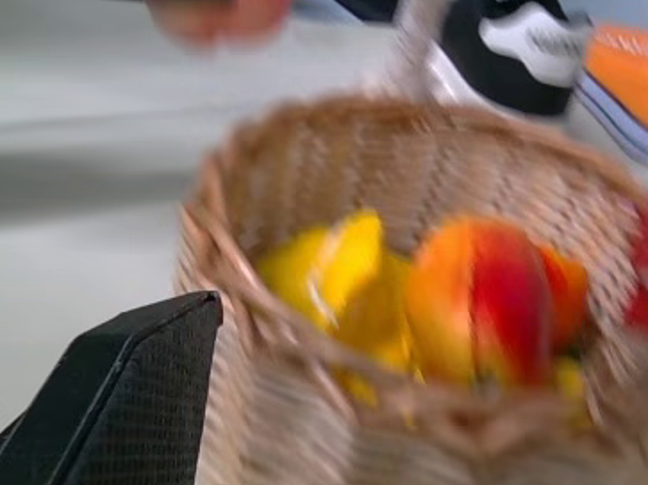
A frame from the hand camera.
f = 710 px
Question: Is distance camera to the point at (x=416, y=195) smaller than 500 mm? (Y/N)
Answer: Y.

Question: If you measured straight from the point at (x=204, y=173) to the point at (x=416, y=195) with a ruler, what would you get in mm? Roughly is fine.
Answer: 127 mm.

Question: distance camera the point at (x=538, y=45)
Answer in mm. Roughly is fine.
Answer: 487 mm.

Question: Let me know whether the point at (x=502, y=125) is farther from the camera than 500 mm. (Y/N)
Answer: N.

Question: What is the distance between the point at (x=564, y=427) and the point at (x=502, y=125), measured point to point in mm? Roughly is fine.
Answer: 181 mm.

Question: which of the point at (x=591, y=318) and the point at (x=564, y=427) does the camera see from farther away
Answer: The point at (x=591, y=318).

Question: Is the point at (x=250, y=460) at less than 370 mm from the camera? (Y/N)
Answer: Y.

